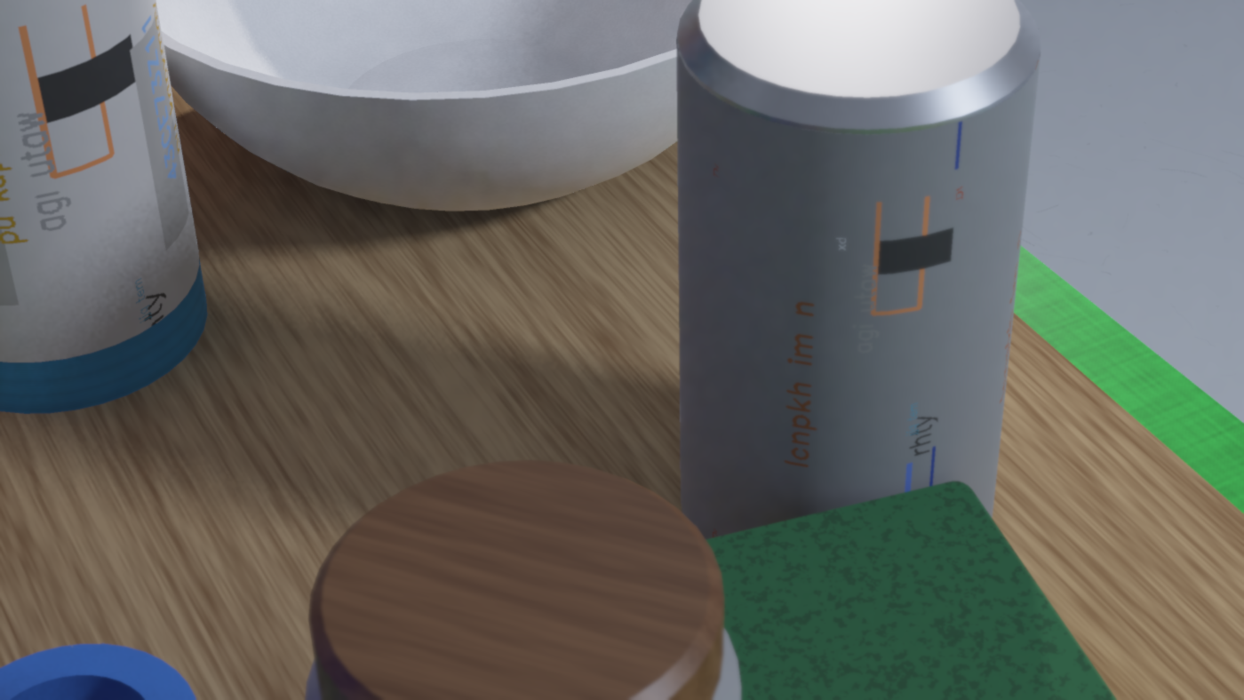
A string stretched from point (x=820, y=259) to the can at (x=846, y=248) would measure 5 mm.
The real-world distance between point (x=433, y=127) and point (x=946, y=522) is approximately 157 mm.
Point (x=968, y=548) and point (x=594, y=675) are 134 mm apart.
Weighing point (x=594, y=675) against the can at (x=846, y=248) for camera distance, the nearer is point (x=594, y=675).
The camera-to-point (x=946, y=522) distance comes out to 423 mm.
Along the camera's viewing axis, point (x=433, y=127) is 505 mm out.
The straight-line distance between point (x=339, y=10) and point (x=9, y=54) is 188 mm.
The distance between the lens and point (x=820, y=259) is 398 mm.
